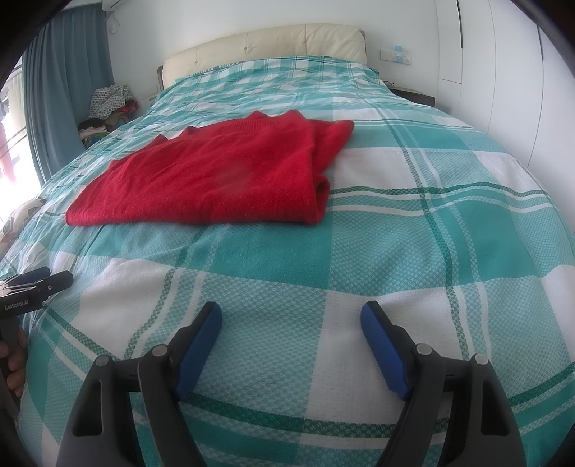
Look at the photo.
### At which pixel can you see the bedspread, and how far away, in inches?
(x=431, y=252), 5 inches

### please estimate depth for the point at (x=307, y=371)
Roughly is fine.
3 inches

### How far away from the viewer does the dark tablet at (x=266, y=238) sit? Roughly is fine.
not in this picture

